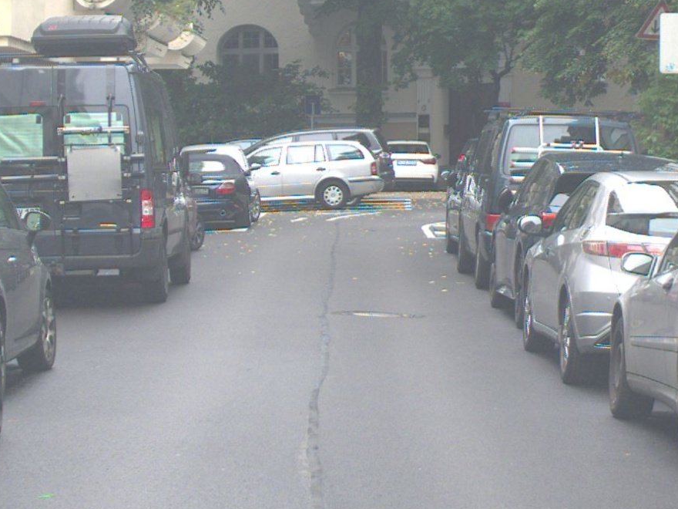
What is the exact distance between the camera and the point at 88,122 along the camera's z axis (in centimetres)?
2534

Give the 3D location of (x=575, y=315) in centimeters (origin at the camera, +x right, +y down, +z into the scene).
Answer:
(172, 43, 1911)

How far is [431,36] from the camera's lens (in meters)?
74.9

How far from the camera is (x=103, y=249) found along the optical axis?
82.6ft

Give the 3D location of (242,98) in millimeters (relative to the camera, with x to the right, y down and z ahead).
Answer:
(-2848, -4589, 77969)

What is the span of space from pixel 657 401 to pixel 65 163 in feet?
35.4

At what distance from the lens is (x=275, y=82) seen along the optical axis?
254ft

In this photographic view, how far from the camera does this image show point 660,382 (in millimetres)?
15056

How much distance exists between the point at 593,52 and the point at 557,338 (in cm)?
4876

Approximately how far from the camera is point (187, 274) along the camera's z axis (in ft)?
85.1

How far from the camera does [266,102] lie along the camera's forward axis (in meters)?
77.9

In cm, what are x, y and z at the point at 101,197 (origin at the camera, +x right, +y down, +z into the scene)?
(-225, -54, 2499)

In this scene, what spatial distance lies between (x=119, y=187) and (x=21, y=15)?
9.60 meters

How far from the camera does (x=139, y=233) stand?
991 inches

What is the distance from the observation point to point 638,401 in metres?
15.9
